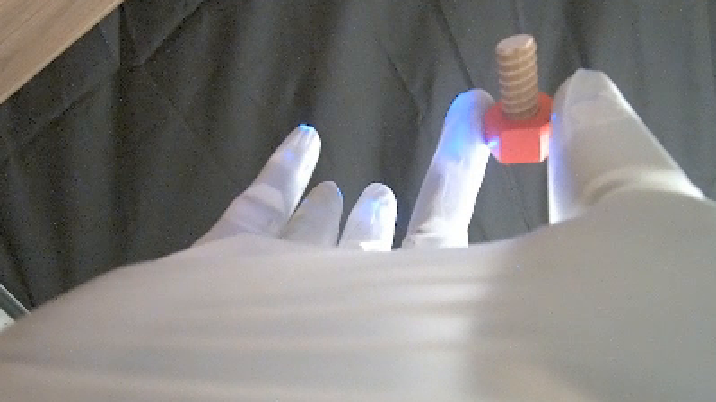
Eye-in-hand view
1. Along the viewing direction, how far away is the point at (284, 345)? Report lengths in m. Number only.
0.060
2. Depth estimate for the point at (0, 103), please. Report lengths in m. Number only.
0.537
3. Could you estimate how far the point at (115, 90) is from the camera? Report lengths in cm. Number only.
55.8
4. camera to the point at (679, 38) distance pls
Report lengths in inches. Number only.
24.7
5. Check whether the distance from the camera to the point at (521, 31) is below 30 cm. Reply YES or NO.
NO
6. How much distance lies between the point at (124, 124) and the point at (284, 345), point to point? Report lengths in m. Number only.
0.609
